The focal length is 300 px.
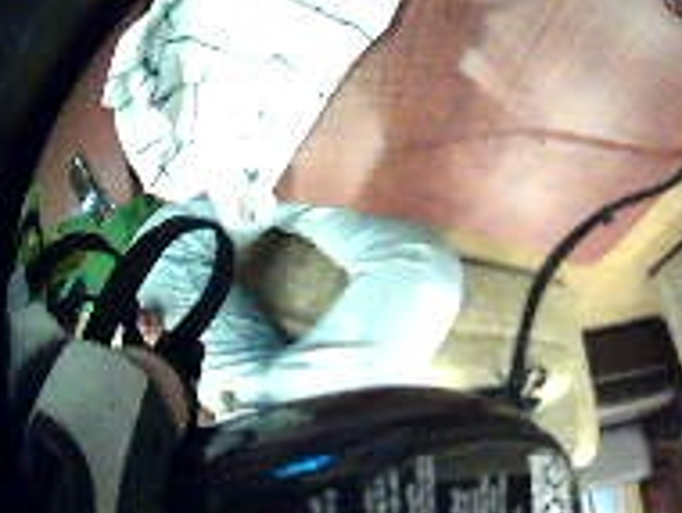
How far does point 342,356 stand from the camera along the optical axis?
1.263 feet

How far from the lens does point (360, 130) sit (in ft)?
0.790

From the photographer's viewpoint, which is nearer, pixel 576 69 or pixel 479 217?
pixel 576 69

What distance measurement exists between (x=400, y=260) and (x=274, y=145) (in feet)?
0.796

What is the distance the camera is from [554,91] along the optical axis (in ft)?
0.533

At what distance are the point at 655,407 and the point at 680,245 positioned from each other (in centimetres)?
68.3

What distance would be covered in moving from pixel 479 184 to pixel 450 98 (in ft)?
0.286

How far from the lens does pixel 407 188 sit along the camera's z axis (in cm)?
27.0

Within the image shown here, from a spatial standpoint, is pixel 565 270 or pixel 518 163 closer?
pixel 518 163

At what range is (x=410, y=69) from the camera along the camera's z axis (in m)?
0.194

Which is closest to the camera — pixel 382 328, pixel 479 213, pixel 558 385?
pixel 479 213

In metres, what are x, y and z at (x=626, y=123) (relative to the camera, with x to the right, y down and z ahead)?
(0.211, -0.131, 0.149)

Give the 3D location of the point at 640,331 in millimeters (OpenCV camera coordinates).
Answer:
(1281, 287, 769)

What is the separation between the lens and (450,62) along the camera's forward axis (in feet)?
0.593

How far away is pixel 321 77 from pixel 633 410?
1343 mm

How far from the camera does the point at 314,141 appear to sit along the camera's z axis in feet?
0.839

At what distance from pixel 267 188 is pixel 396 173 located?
0.414ft

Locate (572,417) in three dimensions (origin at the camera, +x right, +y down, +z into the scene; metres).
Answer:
(0.575, 0.422, 0.509)

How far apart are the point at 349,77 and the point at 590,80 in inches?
7.09

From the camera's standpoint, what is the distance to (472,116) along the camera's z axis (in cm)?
20.4

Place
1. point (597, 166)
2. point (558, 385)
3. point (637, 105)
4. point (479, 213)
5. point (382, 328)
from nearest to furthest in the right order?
point (637, 105) < point (597, 166) < point (479, 213) < point (382, 328) < point (558, 385)

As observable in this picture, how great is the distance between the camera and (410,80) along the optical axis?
19.9 centimetres
